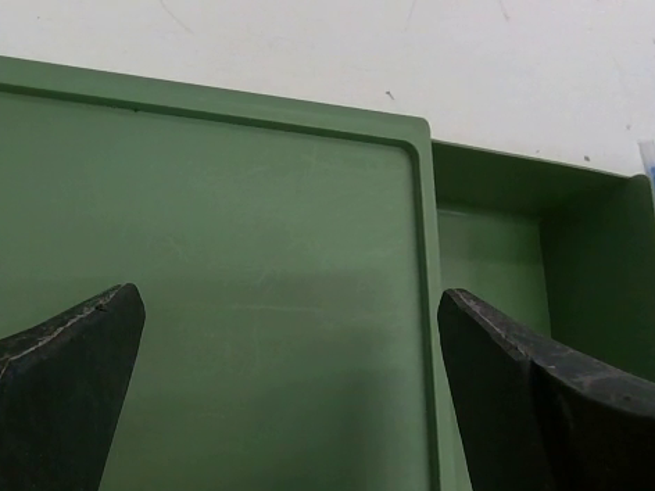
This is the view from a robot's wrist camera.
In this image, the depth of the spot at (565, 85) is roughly 544 millimeters.
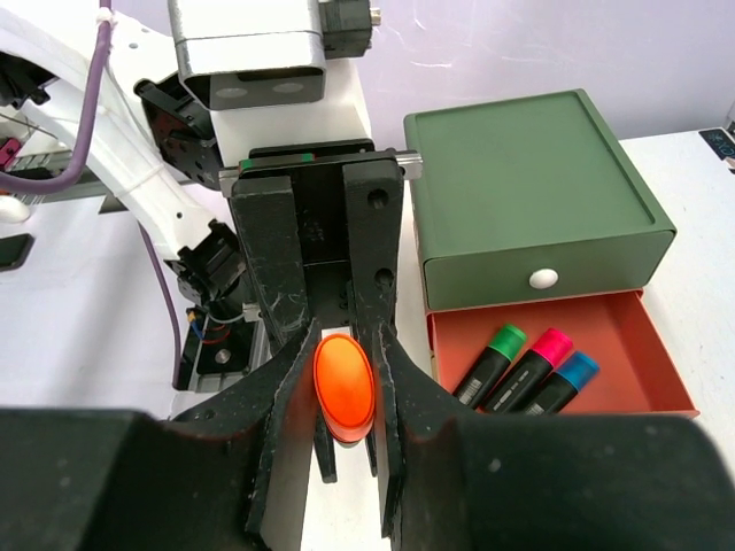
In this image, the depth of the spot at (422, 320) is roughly 564 millimeters.
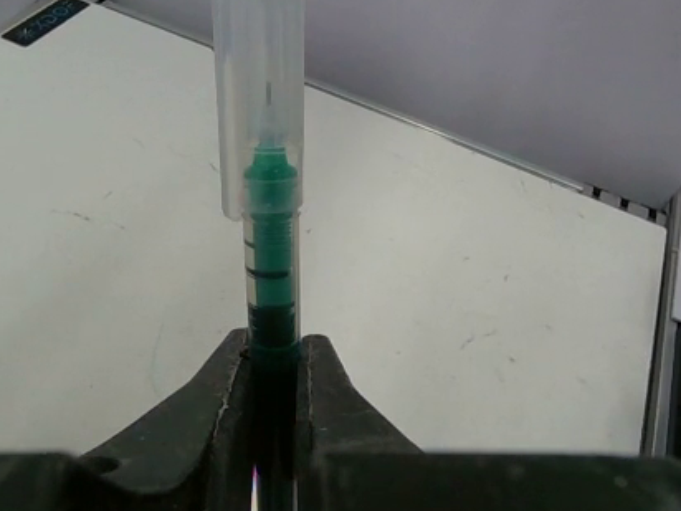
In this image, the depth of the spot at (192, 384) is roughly 106 millimeters.
